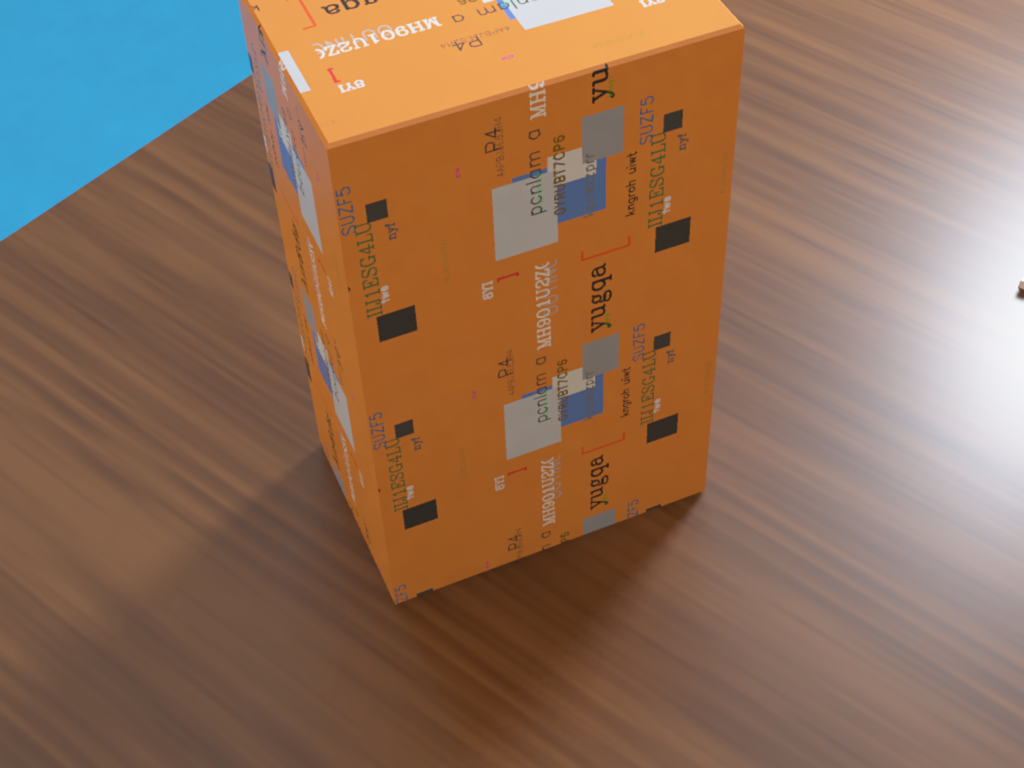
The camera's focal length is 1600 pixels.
Operator: Does the box located at (502, 258) appear deeper in the image than pixel (441, 587)? Answer yes or no.
Robot: No
Operator: Figure out whether pixel (813, 344) or pixel (521, 151) is nearer the camera.
Robot: Going with pixel (521, 151).
Operator: depth from camera for pixel (7, 264)
Robot: 53.2cm.
Operator: How far does pixel (567, 4) lie from the point of view of this shot?
Robot: Roughly 34.8cm from the viewpoint.
